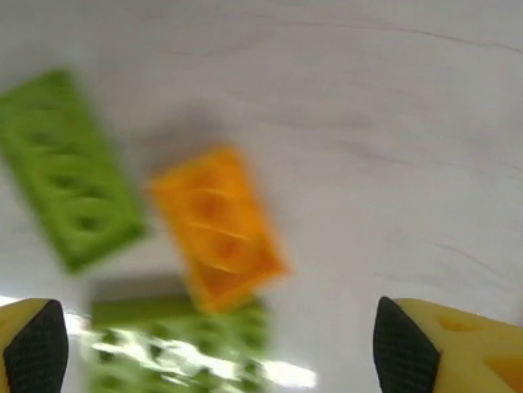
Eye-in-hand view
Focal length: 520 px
In a mirror-image copy of this picture, where would the long lime brick located at column 63, row 166 be relative to the orange brick located at column 218, row 226: left or right? Right.
If someone blew on the long lime brick located at column 63, row 166 from the side facing the middle of the photo, which way would it drift in the image, right or left? Left.
Which side of the photo, bottom or top, should a crop start from so that the orange brick located at column 218, row 226 disappears before the long lime brick located at column 63, row 166? Bottom.
